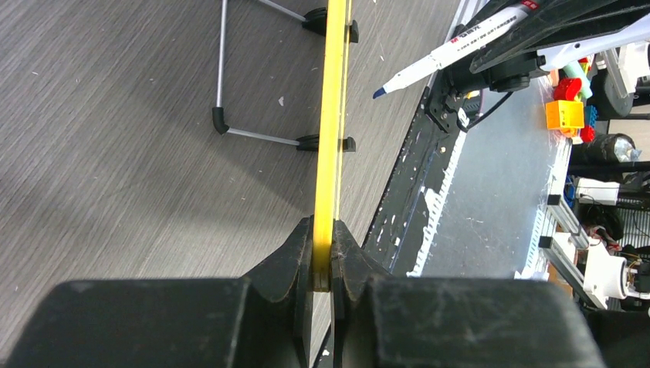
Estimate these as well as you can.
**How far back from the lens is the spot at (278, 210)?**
~36.6 cm

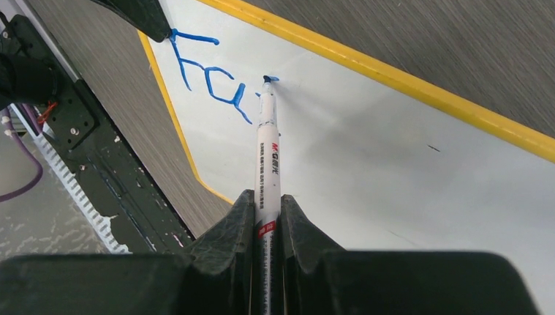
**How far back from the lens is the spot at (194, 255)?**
~7.6 cm

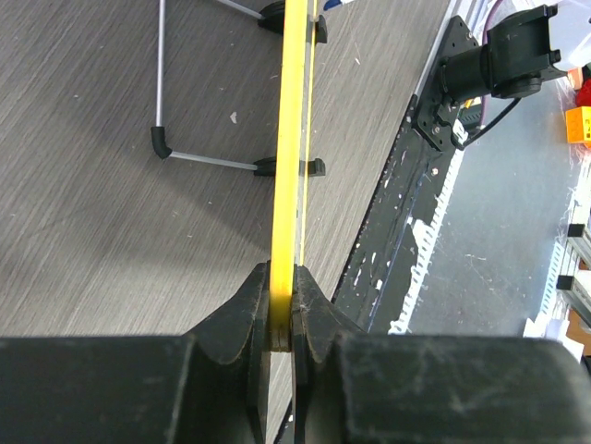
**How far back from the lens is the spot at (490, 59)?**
~47.8 cm

